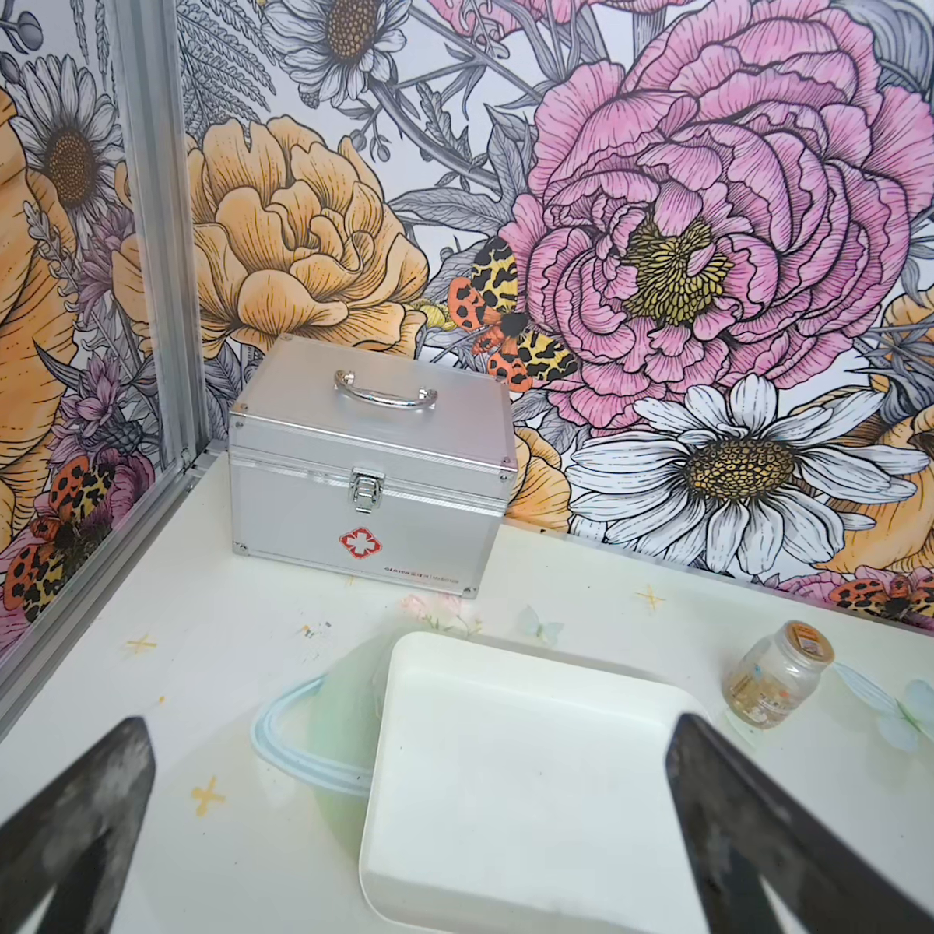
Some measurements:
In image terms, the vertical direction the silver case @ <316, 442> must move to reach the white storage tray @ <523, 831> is down.
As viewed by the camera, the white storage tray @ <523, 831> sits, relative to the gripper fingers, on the right.
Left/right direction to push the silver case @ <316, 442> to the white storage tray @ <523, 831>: right.
